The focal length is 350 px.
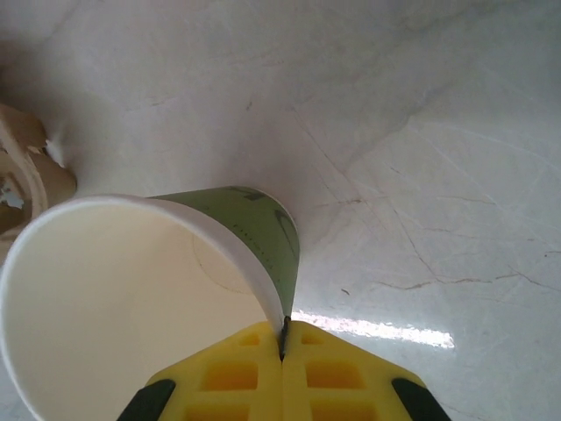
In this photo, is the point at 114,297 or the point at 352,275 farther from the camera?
the point at 352,275

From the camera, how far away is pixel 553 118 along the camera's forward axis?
0.146 metres

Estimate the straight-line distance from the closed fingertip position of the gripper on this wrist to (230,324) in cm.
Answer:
7.7

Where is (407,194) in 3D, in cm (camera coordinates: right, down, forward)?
(6.5, -0.9, 17.0)

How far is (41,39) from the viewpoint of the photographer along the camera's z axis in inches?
8.39

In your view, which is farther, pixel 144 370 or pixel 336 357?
pixel 144 370

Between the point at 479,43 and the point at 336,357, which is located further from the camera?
the point at 479,43

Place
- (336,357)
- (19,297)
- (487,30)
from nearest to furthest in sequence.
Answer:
1. (336,357)
2. (19,297)
3. (487,30)

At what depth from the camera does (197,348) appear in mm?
150

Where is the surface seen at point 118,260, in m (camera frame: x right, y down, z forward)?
(-0.063, 0.020, 0.137)

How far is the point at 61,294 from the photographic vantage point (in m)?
0.117

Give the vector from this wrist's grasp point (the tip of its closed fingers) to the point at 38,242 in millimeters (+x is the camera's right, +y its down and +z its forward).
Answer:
(-70, -26, 6)

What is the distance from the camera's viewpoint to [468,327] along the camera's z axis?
174 millimetres

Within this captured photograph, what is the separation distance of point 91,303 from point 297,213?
0.106 metres

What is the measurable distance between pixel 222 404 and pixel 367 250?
137mm

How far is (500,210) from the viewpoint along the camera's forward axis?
159 mm

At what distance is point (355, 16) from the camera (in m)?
0.160

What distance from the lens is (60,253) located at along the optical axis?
109mm

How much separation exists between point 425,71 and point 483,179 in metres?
0.056

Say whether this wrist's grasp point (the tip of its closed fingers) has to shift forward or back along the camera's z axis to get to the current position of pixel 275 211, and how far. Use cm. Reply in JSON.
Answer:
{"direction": "forward", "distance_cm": 6.9}

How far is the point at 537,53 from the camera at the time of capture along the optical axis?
143 millimetres

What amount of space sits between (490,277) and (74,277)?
0.596ft

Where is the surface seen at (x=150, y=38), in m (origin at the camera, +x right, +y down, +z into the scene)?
(-0.071, -0.097, 0.192)

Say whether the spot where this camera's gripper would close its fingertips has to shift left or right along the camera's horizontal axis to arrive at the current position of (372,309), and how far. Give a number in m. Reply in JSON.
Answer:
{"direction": "right", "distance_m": 0.051}

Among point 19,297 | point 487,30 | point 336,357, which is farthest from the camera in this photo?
point 487,30

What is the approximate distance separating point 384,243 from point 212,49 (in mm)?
137

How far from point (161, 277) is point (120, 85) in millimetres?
121
